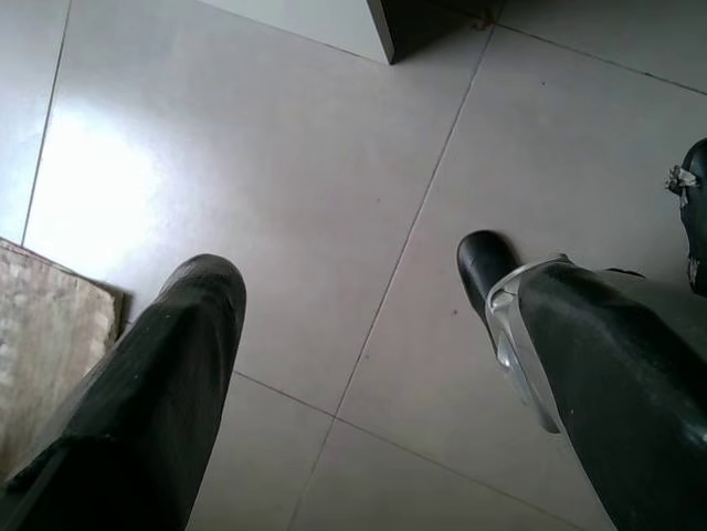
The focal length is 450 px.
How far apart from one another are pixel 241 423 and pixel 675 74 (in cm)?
76.8

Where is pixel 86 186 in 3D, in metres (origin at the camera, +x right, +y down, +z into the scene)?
(-0.417, -0.121, 0.694)

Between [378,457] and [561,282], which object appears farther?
[378,457]

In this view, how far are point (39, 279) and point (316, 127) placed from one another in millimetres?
516

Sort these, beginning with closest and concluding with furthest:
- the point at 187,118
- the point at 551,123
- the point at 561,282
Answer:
the point at 561,282 → the point at 551,123 → the point at 187,118

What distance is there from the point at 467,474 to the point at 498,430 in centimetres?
8.3

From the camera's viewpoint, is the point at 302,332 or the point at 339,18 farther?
the point at 302,332

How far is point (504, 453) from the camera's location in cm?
65.3

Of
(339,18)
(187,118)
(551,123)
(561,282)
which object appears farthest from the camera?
(187,118)

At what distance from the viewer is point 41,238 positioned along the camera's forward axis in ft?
2.367

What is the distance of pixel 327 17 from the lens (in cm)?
48.3

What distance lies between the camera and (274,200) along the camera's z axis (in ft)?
2.132

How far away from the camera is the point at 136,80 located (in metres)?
0.655

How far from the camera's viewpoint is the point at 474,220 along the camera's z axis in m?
0.613

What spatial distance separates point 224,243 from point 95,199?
220 millimetres

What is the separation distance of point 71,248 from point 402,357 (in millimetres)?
549

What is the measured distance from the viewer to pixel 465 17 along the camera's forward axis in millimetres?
575

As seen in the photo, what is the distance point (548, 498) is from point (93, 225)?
0.801m

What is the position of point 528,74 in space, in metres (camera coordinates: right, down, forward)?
(0.221, -0.243, 0.574)

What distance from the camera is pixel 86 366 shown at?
0.735m

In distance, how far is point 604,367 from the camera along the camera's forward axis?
0.069 meters

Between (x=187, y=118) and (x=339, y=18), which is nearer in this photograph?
(x=339, y=18)

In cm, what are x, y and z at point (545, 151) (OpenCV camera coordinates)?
(24.6, -14.8, 58.4)
